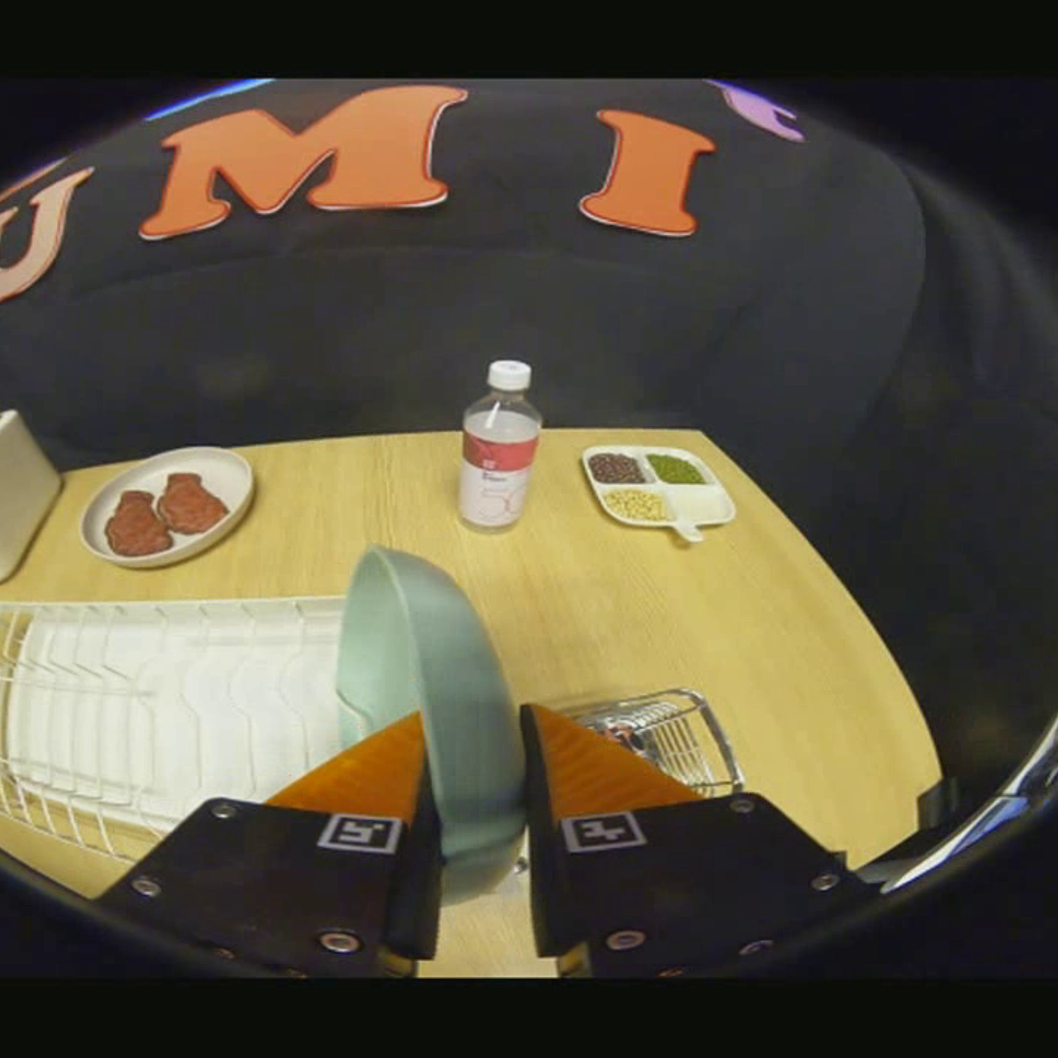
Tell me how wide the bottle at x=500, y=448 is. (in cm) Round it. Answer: 6 centimeters
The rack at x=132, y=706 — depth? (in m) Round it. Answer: 0.28 meters
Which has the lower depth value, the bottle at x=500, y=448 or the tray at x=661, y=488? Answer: the bottle
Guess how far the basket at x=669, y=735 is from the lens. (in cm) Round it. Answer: 29 centimeters
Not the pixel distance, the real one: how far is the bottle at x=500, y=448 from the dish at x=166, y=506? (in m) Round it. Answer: 0.35 meters
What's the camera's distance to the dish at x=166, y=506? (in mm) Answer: 430 millimeters
